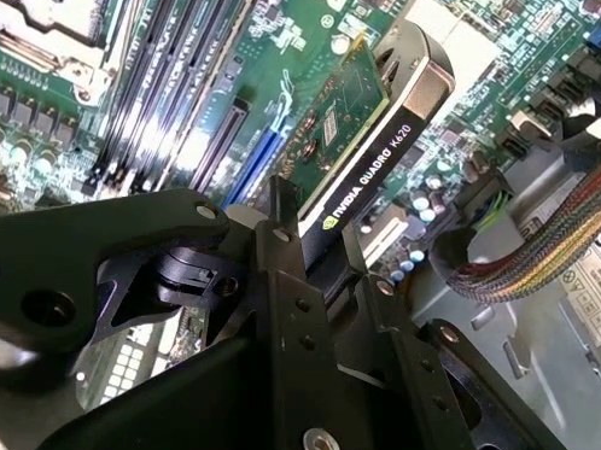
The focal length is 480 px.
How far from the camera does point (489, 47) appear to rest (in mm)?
211

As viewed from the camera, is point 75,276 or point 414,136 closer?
point 75,276

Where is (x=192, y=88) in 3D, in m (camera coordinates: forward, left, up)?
(0.225, 0.051, 0.064)

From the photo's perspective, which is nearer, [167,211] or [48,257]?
[48,257]

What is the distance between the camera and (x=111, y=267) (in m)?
0.09

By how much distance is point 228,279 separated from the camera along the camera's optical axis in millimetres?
111

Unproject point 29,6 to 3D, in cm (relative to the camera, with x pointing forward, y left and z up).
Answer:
(20.3, 11.7, 9.5)

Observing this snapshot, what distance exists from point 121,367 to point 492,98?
0.23 m

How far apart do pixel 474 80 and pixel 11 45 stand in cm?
21.1

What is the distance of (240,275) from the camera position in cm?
11.1

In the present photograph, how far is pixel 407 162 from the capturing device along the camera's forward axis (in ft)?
0.82

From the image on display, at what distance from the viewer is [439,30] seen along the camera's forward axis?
0.21m

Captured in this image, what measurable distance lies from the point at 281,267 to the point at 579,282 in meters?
0.15

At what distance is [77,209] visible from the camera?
8.6 centimetres

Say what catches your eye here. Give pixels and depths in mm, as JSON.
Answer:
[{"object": "gpu", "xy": [366, 150], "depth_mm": 126}]

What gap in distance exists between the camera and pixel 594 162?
20.0 centimetres

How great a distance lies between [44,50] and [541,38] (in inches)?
8.74

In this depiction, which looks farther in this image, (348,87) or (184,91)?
(184,91)
